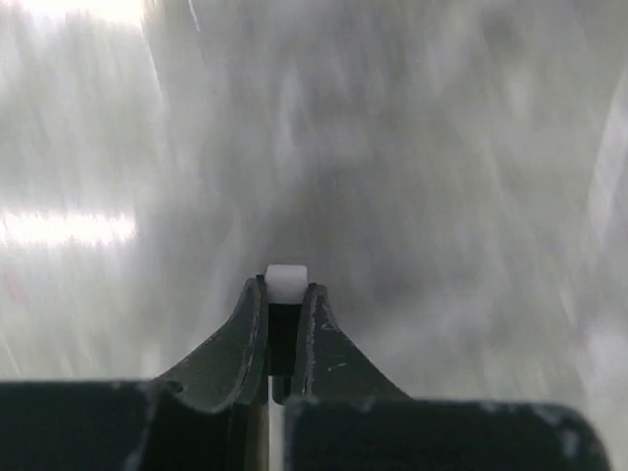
Q1. does the spot at <555, 157> sit further than 4 in away from the lens
Reply YES or NO.
A1. YES

Q2. does the spot at <322, 26> sit further than 4 in away from the lens
Reply YES or NO.
A2. YES

Q3. does the spot at <30, 156> sit further than 3.2 in away from the lens
Reply YES or NO.
A3. YES

Q4. does the spot at <419, 215> sit further than 3.2 in away from the lens
Reply YES or NO.
A4. YES

Q5. does the spot at <369, 208> sit further than 3 in away from the lens
Reply YES or NO.
A5. YES

Q6. does the spot at <255, 461> sit further than 7 in away from the lens
Reply YES or NO.
A6. NO

Q7. Looking at this photo, what's the depth of the spot at <168, 293> in inches? No need to be exact.
A7. 6 in

Q8. Distance from the spot at <168, 293> to the spot at <419, 215> in inches? No need to be exact.
A8. 3 in

